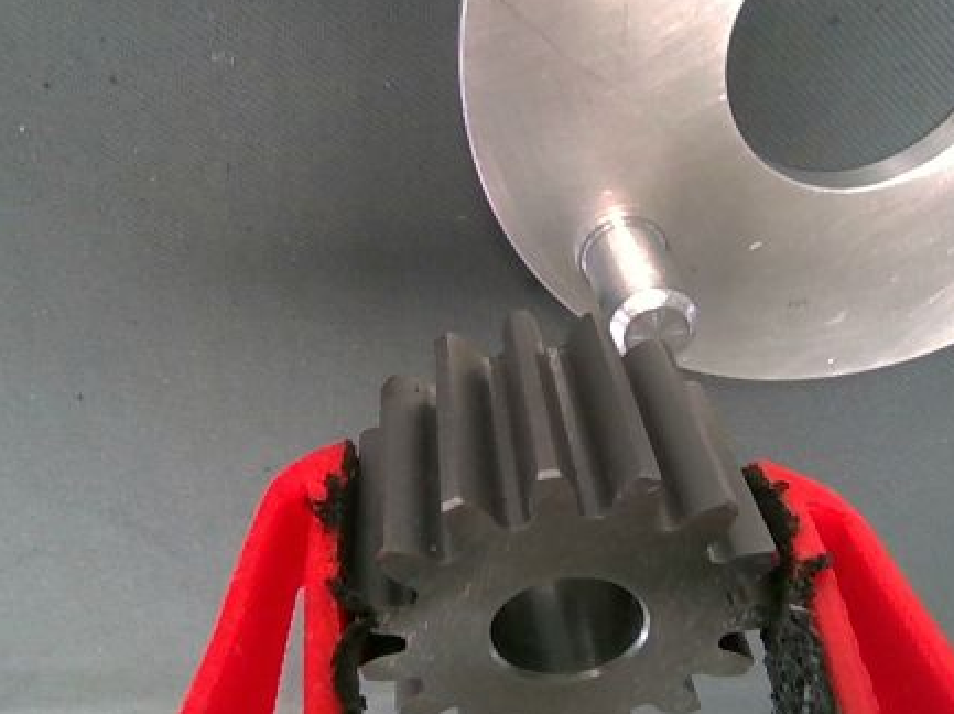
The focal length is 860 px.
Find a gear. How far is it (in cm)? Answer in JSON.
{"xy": [565, 554], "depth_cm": 7.7}
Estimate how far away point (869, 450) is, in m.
0.194
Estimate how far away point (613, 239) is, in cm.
14.5
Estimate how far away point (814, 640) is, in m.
0.074
